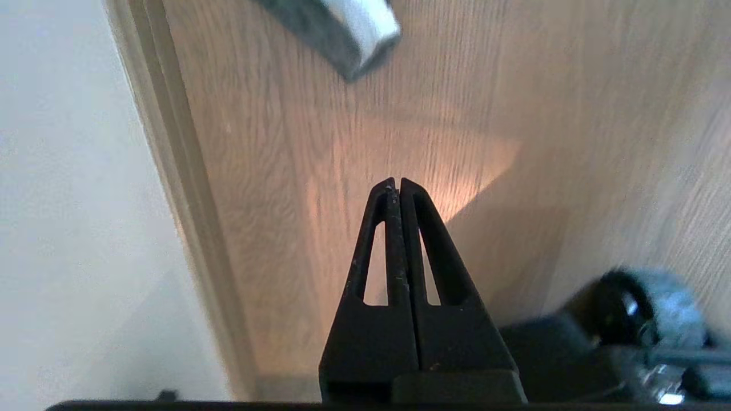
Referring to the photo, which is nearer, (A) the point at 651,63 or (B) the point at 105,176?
(B) the point at 105,176

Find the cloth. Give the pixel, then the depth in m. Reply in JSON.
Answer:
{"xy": [348, 28], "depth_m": 0.366}

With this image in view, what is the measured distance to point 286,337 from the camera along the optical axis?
2.205 feet

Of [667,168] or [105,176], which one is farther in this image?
[667,168]

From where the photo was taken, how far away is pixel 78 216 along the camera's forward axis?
1.013ft

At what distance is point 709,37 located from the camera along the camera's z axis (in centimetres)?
38.7

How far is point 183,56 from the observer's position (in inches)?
16.65

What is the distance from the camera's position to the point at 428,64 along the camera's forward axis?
0.42 meters

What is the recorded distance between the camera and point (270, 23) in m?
0.40

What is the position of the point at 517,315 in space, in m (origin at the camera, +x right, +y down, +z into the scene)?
(0.247, 0.165, 0.603)

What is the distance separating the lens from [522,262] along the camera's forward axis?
0.55 metres

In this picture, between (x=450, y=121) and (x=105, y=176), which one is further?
(x=450, y=121)

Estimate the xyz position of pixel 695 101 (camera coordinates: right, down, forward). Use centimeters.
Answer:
(37.6, -12.8, 42.1)

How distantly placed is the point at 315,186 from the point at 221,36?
208mm

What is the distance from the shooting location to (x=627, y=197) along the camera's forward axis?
1.596 ft

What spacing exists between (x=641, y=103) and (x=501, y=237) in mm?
230

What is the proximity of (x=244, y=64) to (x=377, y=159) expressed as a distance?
7.64 inches

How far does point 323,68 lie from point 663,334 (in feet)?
1.65
